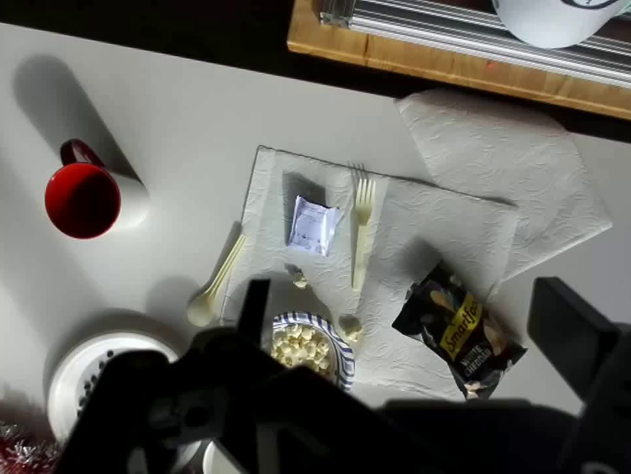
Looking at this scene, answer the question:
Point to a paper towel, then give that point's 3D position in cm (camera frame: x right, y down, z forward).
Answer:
(415, 223), at (13.4, -1.8, 65.3)

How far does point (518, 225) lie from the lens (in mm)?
649

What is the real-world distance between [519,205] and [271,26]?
2.669 feet

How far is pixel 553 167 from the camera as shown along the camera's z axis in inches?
25.36

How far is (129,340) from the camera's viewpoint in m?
0.659

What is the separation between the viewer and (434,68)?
65.0 cm

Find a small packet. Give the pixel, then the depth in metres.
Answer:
(312, 228), 0.645 metres

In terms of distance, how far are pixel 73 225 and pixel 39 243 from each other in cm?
12.4

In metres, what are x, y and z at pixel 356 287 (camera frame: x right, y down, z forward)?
(0.056, 0.069, 0.659)

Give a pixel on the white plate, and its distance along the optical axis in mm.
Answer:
(64,395), 664 mm

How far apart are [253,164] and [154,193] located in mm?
145

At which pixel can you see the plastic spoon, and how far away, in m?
(208,297), 0.667 m

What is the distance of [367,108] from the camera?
2.127ft

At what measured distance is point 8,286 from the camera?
2.234 feet

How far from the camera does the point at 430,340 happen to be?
0.600 meters

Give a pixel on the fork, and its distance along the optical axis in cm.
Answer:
(360, 237), 65.4 cm

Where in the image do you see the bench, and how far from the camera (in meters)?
[171, 111], 0.658 meters

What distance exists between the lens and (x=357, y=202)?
2.142 feet

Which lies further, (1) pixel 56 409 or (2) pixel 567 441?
(1) pixel 56 409

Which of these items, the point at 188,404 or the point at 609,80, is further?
the point at 609,80

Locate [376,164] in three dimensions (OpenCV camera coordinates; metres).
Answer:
(0.082, -0.098, 0.651)

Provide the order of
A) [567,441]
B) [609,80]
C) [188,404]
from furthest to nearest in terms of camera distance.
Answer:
[609,80]
[188,404]
[567,441]

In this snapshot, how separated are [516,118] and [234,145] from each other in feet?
1.245
